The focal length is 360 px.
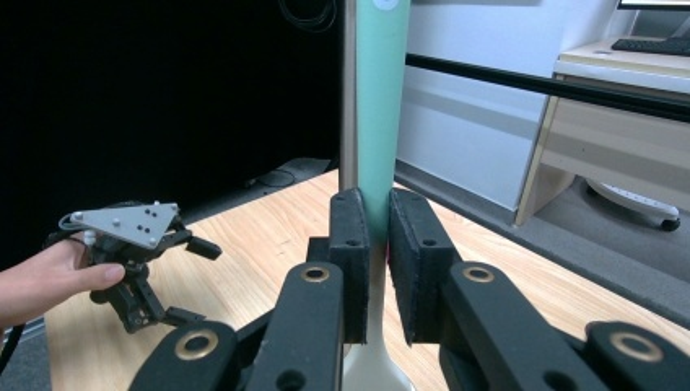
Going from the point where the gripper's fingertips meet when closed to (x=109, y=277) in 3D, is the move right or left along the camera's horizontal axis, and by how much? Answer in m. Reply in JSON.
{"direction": "left", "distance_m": 0.232}

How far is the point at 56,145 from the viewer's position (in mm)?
1129

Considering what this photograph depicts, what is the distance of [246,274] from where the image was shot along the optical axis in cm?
51.1

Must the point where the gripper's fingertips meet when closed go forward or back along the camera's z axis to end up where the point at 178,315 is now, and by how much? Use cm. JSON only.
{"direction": "forward", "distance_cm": 25.6}

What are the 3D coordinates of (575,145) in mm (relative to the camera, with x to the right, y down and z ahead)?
(860, -184, 1309)

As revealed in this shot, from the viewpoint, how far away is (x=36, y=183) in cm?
113.5

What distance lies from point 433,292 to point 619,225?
1.983 m

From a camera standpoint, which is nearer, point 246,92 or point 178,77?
point 178,77

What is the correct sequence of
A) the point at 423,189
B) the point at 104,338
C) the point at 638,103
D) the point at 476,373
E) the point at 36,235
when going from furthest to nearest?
the point at 423,189 > the point at 36,235 > the point at 638,103 > the point at 104,338 > the point at 476,373

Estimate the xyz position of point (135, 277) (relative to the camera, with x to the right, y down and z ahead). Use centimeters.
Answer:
(-21.6, 8.6, 36.4)

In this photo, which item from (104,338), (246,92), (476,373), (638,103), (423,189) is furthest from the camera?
(423,189)

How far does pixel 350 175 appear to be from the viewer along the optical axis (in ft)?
0.627

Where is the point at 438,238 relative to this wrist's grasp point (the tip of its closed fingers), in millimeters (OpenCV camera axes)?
(12, 3, -35)

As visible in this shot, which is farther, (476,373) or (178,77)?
(178,77)

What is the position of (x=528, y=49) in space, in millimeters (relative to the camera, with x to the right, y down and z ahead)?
(677, -536, 1295)

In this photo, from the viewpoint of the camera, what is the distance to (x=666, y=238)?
1529mm

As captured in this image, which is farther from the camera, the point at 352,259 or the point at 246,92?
the point at 246,92

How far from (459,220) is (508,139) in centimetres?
103.0

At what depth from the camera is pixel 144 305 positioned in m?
0.362

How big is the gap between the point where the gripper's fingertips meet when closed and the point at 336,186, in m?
0.614

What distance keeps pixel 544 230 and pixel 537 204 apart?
138mm

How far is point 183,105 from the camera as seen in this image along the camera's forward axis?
1.358 meters

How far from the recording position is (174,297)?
47.5cm

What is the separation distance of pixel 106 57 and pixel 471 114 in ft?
4.630

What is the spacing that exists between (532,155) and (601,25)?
1.804 feet

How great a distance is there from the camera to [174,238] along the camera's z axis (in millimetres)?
416

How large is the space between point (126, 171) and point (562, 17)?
1.634 meters
